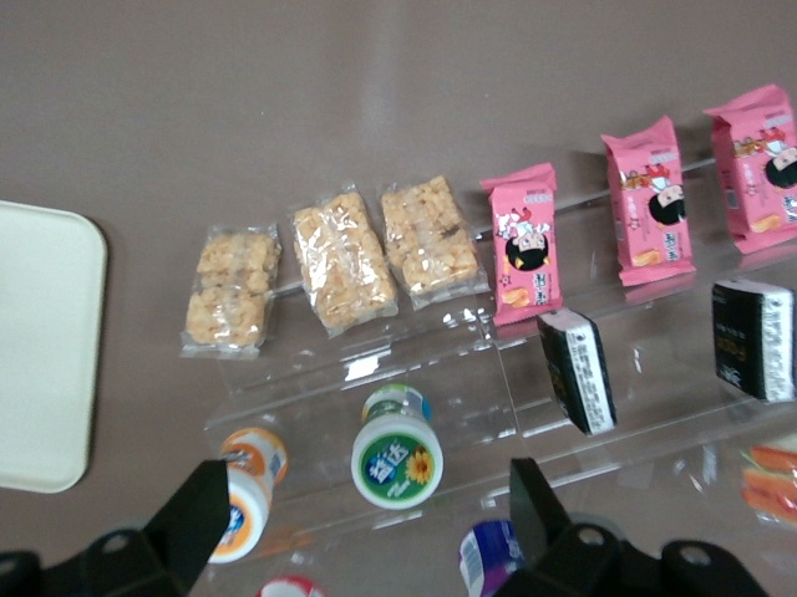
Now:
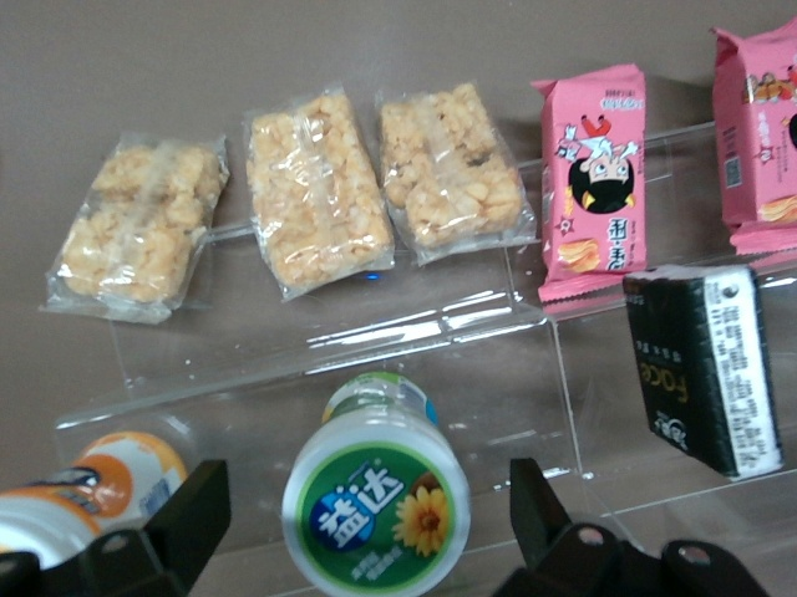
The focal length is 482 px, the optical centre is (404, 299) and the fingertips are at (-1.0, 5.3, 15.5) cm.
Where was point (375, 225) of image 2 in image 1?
[384, 287]
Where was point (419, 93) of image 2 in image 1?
[406, 186]
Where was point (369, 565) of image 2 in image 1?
[395, 489]
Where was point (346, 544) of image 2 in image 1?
[383, 481]
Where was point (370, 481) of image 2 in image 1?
[392, 451]
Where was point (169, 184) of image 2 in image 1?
[247, 266]
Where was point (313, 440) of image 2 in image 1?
[362, 432]
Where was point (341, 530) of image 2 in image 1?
[380, 474]
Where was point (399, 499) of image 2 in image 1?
[406, 458]
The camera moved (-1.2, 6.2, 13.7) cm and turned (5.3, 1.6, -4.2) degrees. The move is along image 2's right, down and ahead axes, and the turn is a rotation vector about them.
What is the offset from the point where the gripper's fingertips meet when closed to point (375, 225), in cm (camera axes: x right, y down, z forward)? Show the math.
Same point in image 1: (384, 287)
Lens distortion: small
With the camera's turn undone = (384, 287) rotated by (-5.3, -1.6, 4.2) degrees = (370, 330)
Shift in y = 330 − 225 = 105 px
Pixels from centre = 330 − 299 = 31 px
Depth = (focal length × move down − pixels from centre × move ahead) / shift = (482 × 6.2 − 31 × 13.7) / 105 = (2988.4 − 424.7) / 105 = 2563.7 / 105 = 24.4 cm
Right of the camera = (x − centre x) × depth / focal length = (375 − 404) × 24.4 / 482 = -1.5 cm
Down from the camera = (y − centre y) × depth / focal length = (225 − 299) × 24.4 / 482 = -3.7 cm
From the fingertips = (right, down, depth) − fingertips = (-1.5, -3.7, 24.4) − (-1.0, 5.3, 15.5) = (-0.5, -9.0, 8.9) cm
Would closing now pinch that exact spot? no
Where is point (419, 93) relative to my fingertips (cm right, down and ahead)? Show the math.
Same point in image 1: (406, 186)
Lens distortion: small
With the camera's turn undone = (406, 186) rotated by (-5.3, -1.6, 4.2) degrees = (399, 232)
Shift in y = 232 − 93 = 139 px
Pixels from centre = 232 − 299 = -67 px
Depth = (focal length × move down − pixels from centre × move ahead) / shift = (482 × 6.2 − (-67) × 13.7) / 139 = (2988.4 − (-917.9)) / 139 = 3906.3 / 139 = 28.1 cm
Right of the camera = (x − centre x) × depth / focal length = (419 − 404) × 28.1 / 482 = 0.9 cm
Down from the camera = (y − centre y) × depth / focal length = (93 − 299) × 28.1 / 482 = -12.0 cm
From the fingertips = (right, down, depth) − fingertips = (0.9, -12.0, 28.1) − (-1.0, 5.3, 15.5) = (1.9, -17.3, 12.6) cm
Would closing now pinch that exact spot? no
